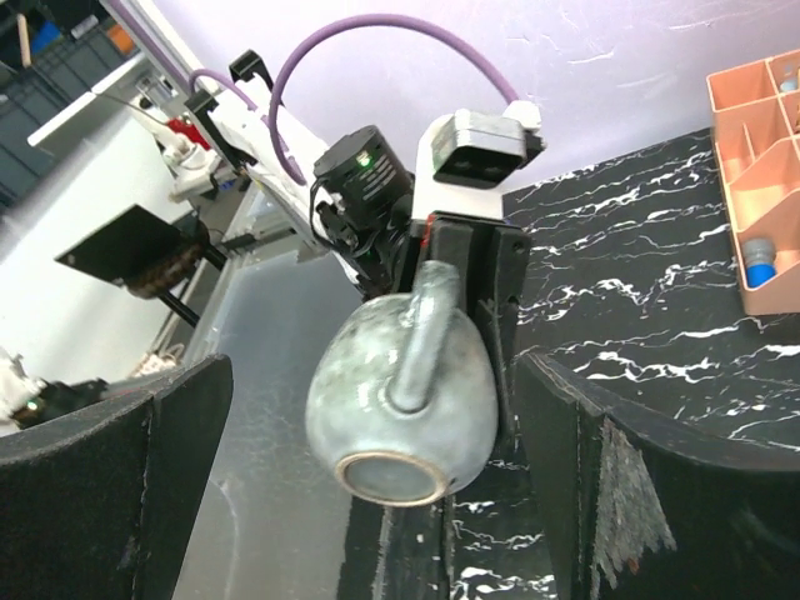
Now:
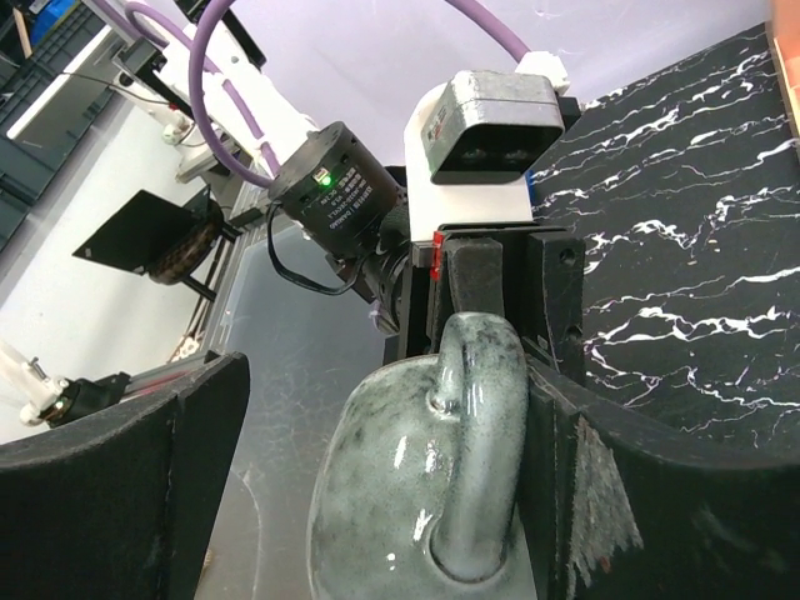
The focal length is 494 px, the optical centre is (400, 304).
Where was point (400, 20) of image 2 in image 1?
[409, 85]
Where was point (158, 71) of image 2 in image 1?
[210, 112]
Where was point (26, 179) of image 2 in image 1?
[8, 181]
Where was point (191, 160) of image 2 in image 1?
[187, 182]
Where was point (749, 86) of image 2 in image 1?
[696, 177]
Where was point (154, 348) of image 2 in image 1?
[115, 362]
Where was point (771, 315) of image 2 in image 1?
[704, 365]
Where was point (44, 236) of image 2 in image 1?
[17, 240]
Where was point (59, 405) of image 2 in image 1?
[32, 406]
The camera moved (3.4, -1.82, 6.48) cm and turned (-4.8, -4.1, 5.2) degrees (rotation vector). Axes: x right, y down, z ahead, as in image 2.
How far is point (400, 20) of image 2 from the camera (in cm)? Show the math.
In image 1: (409, 85)
Lens distortion: small
With the camera's turn undone = (409, 85) rotated by (4.8, 4.1, -5.2) degrees = (423, 31)
Shift in x = 423 - 400 = 23 px
Pixels from centre = 423 - 400 = 23 px
Depth = (focal length * move right - pixels from centre * move ahead) / shift = (494 * 3.4 - 23 * 6.48) / 23 = (1679.6 - 149.04) / 23 = 1530.56 / 23 = 66.5 cm
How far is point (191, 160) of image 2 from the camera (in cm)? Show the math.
In image 1: (187, 182)
Lens distortion: small
With the camera's turn undone = (187, 182) rotated by (4.8, 4.1, -5.2) degrees = (212, 160)
Shift in x = 212 - 191 = 21 px
Pixels from centre = 212 - 400 = -188 px
Depth = (focal length * move right - pixels from centre * move ahead) / shift = (494 * 3.4 - (-188) * 6.48) / 21 = (1679.6 - (-1218.24)) / 21 = 2897.84 / 21 = 138.0 cm
